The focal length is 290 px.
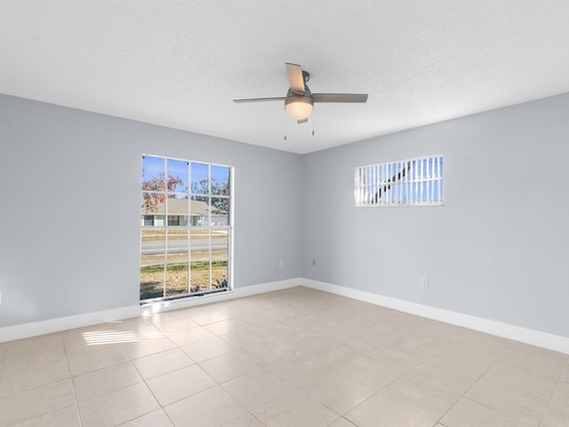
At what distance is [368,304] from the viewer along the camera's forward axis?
467 cm

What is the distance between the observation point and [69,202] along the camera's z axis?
12.0ft

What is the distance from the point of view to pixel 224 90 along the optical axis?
3.08m

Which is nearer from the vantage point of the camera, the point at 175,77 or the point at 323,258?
the point at 175,77

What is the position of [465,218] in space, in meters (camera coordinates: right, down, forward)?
(2.35, 0.06, 3.71)

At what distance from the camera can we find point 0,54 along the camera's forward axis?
2480 millimetres

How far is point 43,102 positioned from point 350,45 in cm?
357

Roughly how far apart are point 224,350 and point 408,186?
3.35 m

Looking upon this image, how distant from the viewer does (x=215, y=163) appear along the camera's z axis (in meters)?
4.91

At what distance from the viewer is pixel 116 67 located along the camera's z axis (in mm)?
2655

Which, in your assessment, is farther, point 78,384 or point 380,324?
point 380,324

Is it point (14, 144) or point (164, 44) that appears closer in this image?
point (164, 44)

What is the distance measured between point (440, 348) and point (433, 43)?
114 inches

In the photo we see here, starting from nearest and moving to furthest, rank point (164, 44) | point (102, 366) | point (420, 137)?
point (164, 44) → point (102, 366) → point (420, 137)

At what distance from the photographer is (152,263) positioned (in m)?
4.28

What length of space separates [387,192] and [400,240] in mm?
780

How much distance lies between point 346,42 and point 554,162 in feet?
8.76

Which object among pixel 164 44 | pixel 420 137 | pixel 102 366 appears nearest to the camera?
pixel 164 44

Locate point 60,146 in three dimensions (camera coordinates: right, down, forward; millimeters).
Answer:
(-2698, -804, 3596)

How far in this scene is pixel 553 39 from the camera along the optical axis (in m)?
2.08

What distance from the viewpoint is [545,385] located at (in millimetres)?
2350

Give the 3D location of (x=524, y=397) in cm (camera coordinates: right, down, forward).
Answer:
(185, 142, 219)

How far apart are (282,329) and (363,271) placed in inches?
75.2
